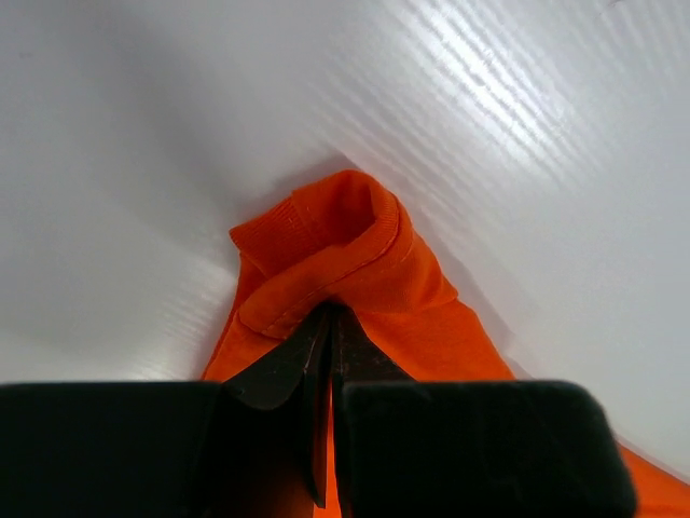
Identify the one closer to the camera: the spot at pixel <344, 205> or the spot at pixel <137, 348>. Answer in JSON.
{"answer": "spot at pixel <344, 205>"}
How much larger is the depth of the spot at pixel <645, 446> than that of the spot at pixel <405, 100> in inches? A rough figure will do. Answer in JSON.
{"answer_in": 5}
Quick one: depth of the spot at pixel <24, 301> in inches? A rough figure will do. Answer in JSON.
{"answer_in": 5}
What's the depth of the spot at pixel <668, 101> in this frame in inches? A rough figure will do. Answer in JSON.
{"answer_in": 5}
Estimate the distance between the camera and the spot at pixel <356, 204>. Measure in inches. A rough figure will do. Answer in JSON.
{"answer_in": 5}
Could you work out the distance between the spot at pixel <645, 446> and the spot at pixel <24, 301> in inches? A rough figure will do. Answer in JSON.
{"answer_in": 12}
